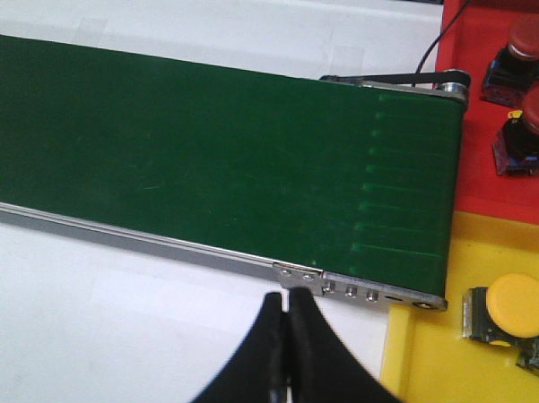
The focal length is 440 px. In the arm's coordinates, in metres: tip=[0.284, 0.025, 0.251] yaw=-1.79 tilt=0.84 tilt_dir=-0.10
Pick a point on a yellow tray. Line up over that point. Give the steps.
Yellow tray: at (435, 367)
Where the gripper would land: (330, 381)
Error right in the image ≈ 0.072 m
Error up in the image ≈ 0.013 m
Image right, in the arm's axes = (cos(yaw), sin(yaw)) = (cos(-1.79), sin(-1.79)) = (-0.217, -0.976)
Image up, in the arm's axes = (-sin(yaw), cos(yaw)) = (0.976, -0.217)
Move = error right × image right + error up × image up = 0.072 × (-0.217, -0.976) + 0.013 × (0.976, -0.217) = (-0.003, -0.073) m
Target = tip + move = (0.284, 0.025) + (-0.003, -0.073) = (0.281, -0.048) m
Length of the move = √((-0.003)² + (-0.073)²) = 0.073 m
Lined up before the move (within 0.02 m)? 0.073 ≥ 0.02, so no
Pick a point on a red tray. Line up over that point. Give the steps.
Red tray: at (536, 199)
Where the gripper would land: (330, 381)
Error right in the image ≈ 0.173 m
Error up in the image ≈ 0.138 m
Image right, in the arm's axes = (cos(yaw), sin(yaw)) = (cos(-1.79), sin(-1.79)) = (-0.217, -0.976)
Image up, in the arm's axes = (-sin(yaw), cos(yaw)) = (0.976, -0.217)
Move = error right × image right + error up × image up = 0.173 × (-0.217, -0.976) + 0.138 × (0.976, -0.217) = (0.097, -0.199) m
Target = tip + move = (0.284, 0.025) + (0.097, -0.199) = (0.381, -0.174) m
Length of the move = √(0.097² + (-0.199)²) = 0.221 m
Lined up before the move (within 0.02 m)? 0.221 ≥ 0.02, so no
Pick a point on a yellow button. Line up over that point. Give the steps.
Yellow button: at (521, 306)
Where the gripper would land: (330, 381)
Error right in the image ≈ 0.114 m
Error up in the image ≈ 0.036 m
Image right, in the arm's axes = (cos(yaw), sin(yaw)) = (cos(-1.79), sin(-1.79)) = (-0.217, -0.976)
Image up, in the arm's axes = (-sin(yaw), cos(yaw)) = (0.976, -0.217)
Move = error right × image right + error up × image up = 0.114 × (-0.217, -0.976) + 0.036 × (0.976, -0.217) = (0.010, -0.119) m
Target = tip + move = (0.284, 0.025) + (0.010, -0.119) = (0.294, -0.094) m
Length of the move = √(0.010² + (-0.119)²) = 0.119 m
Lined up before the move (within 0.02 m)? 0.119 ≥ 0.02, so no
